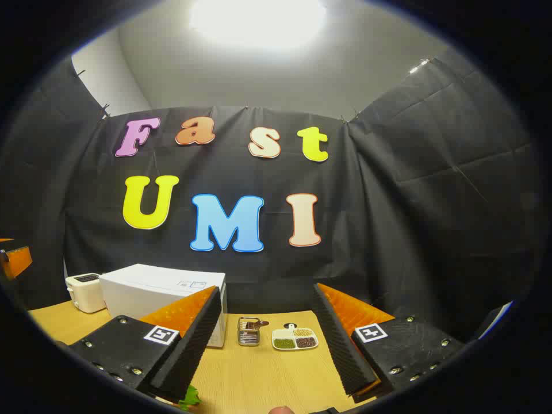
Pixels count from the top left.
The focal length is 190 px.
[request] Which lies at a shorter distance from the camera: the surface at (253, 325) or the surface at (378, 151)? Reply in plain English.
[reply] The surface at (253, 325), by the look of it.
[request] Measure how far the microwave oven at (160, 296) and the surface at (253, 325) are from each other. No need to be exact. Reply in plain English.
[reply] Straight line: 11 in.
[request] What's the camera depth reading for the microwave oven at (160, 296)? No need to be exact. Reply in plain English.
[reply] 15 in.
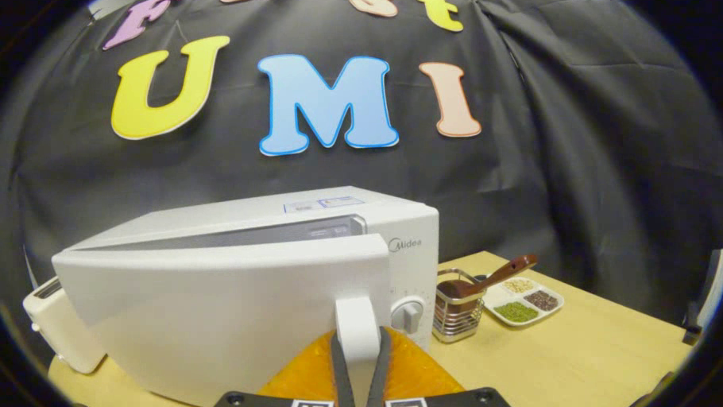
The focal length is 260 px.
[request] Which lies at a shorter distance from the camera: the wooden spoon at (500, 274) or the white microwave at (404, 243)? Reply in plain English.
[reply] The white microwave, by the look of it.
[request] Measure how far the wooden spoon at (500, 274) and the white microwave at (404, 243) are from each other. No need to be exact. Reply in plain English.
[reply] Straight line: 7 in.
[request] What's the camera depth reading for the surface at (373, 207)? No need to be exact. Reply in plain English.
[reply] 10 in.
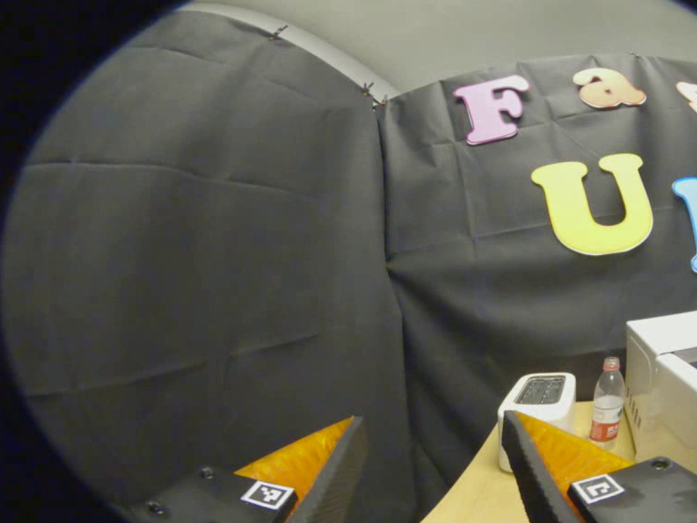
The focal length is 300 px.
[request] Which lies at a shorter distance from the camera: the surface at (321, 224) or the small white appliance at (539, 399)? Reply in plain English.
[reply] The small white appliance at (539, 399), by the look of it.
[request] Measure how far the surface at (219, 393) and the small white appliance at (539, 399) are from each other. No need to be exact. Reply in plain English.
[reply] Straight line: 24 in.
[request] What's the camera depth reading for the surface at (219, 393)? No need to be exact. Reply in plain English.
[reply] 19 in.
